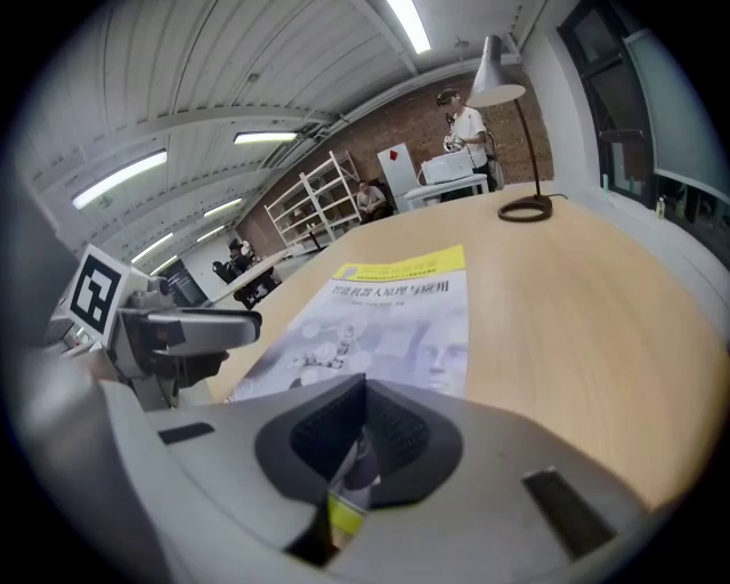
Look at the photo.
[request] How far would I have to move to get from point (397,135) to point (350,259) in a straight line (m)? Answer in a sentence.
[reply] distance from point (397,135) to point (350,259) is roughly 3.69 m
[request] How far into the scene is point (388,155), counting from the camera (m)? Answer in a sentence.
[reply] Seen from the camera, point (388,155) lies at a depth of 2.51 m.
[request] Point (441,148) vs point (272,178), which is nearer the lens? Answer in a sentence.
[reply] Measured from the camera, the closer of point (441,148) and point (272,178) is point (441,148).
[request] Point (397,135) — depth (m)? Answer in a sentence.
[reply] From the viewpoint of this photo, point (397,135) is 2.65 m away.
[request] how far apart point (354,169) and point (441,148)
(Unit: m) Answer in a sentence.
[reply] distance from point (354,169) to point (441,148) is roughly 1.91 m
